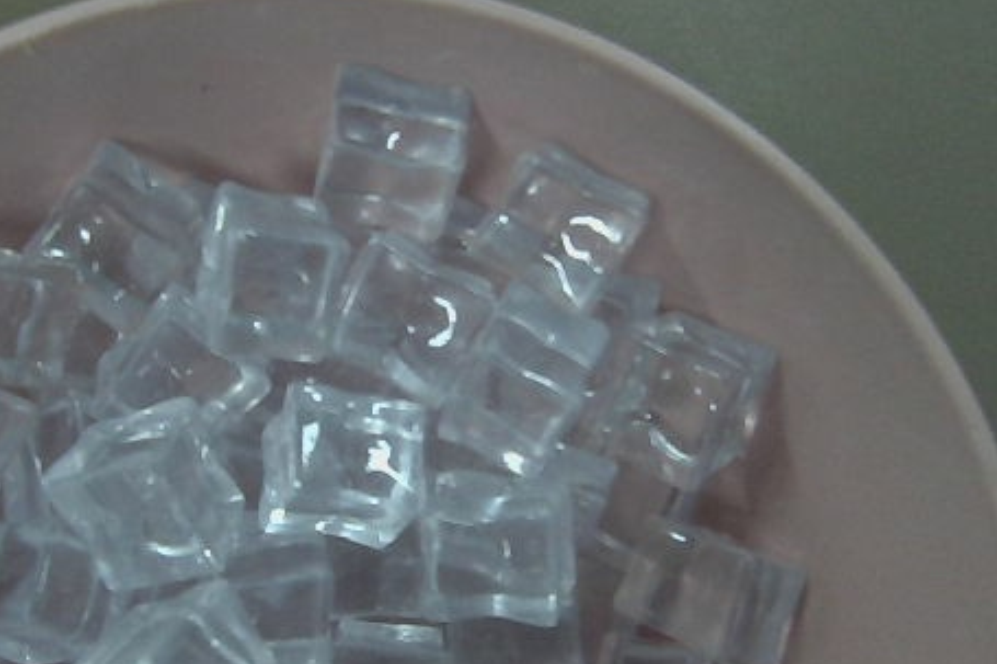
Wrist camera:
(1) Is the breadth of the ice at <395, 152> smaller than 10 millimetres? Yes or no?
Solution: no
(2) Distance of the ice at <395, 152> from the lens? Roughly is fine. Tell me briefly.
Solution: 176 millimetres from the camera.
